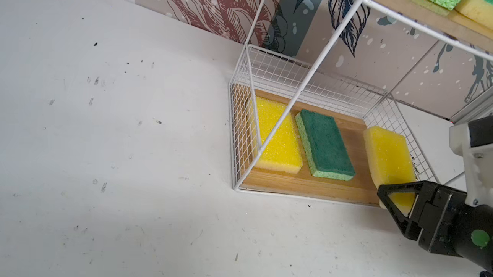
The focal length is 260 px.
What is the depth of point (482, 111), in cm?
73.7
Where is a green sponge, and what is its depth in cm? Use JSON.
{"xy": [328, 160], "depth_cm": 39.0}
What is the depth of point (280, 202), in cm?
35.3
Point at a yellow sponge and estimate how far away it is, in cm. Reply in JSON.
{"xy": [387, 151], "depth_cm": 38.5}
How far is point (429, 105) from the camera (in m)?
0.753
